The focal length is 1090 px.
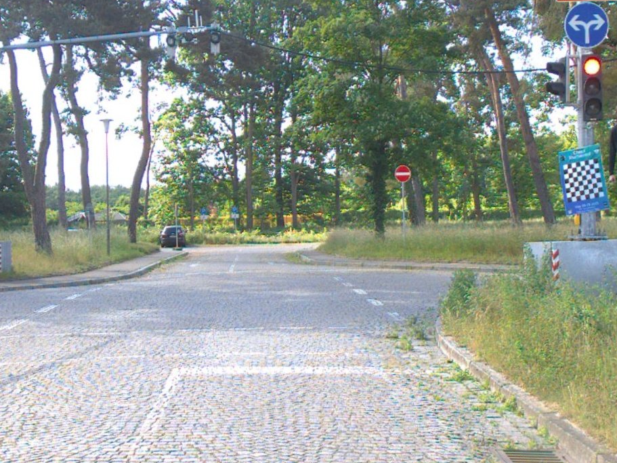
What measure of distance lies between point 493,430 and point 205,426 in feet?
7.26

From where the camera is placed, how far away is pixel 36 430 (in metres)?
8.22

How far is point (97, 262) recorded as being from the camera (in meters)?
39.6

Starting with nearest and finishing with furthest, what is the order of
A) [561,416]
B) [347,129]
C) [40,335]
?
[561,416]
[40,335]
[347,129]

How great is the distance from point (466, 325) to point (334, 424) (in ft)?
16.3

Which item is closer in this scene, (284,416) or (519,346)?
(284,416)

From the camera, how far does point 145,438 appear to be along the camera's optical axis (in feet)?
25.4

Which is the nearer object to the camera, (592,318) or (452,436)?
(452,436)

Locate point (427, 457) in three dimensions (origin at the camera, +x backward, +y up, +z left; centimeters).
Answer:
(-721, -141, -78)

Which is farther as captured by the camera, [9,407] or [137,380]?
[137,380]

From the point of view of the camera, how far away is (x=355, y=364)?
38.8 feet

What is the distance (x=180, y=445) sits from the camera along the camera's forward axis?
7.51 m

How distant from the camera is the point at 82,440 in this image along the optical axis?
778 cm

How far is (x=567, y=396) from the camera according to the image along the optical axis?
8792 millimetres

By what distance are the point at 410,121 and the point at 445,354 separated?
30.1 m

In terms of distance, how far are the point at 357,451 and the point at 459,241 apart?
3113cm

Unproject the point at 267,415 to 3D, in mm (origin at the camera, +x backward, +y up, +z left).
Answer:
(-8681, -1385, 324)

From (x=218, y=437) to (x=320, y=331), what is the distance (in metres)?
7.47

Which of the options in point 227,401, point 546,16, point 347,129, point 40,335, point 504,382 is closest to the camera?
point 227,401

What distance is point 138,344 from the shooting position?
14.1 m

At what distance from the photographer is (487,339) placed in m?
11.9

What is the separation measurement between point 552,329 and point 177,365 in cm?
396

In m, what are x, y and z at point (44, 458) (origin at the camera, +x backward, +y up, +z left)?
(-7.24, -1.44, 1.76)
